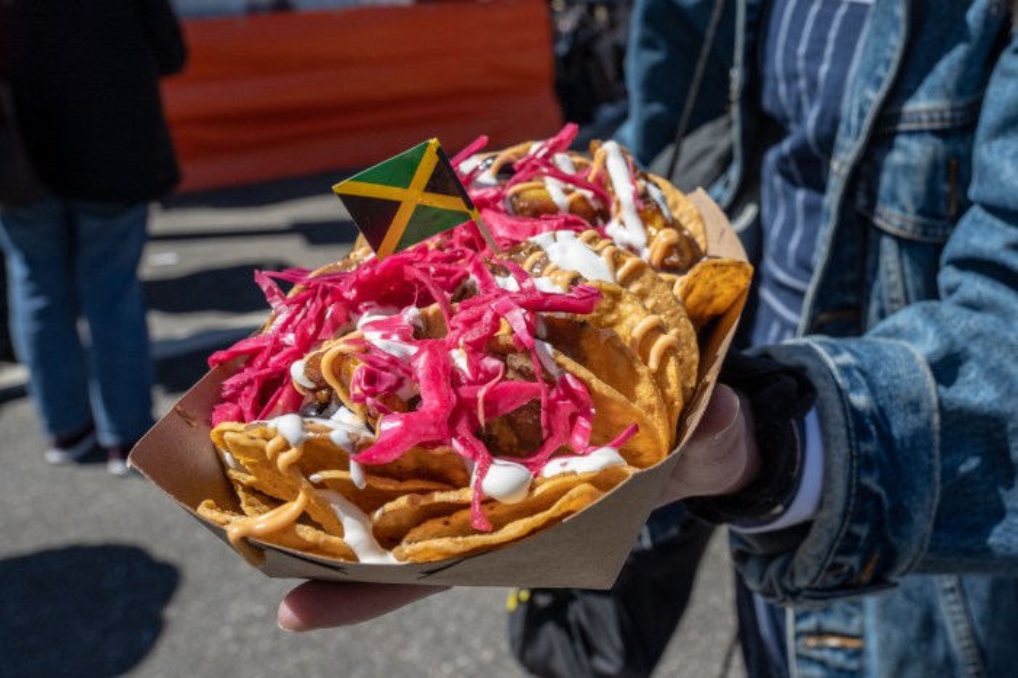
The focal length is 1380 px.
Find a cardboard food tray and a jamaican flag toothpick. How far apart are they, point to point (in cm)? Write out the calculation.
Cardboard food tray: at (501, 566), depth ≈ 38.2 cm
Jamaican flag toothpick: at (409, 200), depth ≈ 42.3 cm
Difference in the image plane ≈ 11.0 cm
Depth difference = 42.3 − 38.2 = 4.1 cm
Distance = √(difference in the image plane² + depth difference²) = √(11.0² + 4.1²) = 11.7 cm
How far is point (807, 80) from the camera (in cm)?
54.3
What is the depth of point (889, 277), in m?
0.508
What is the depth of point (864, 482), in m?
0.445
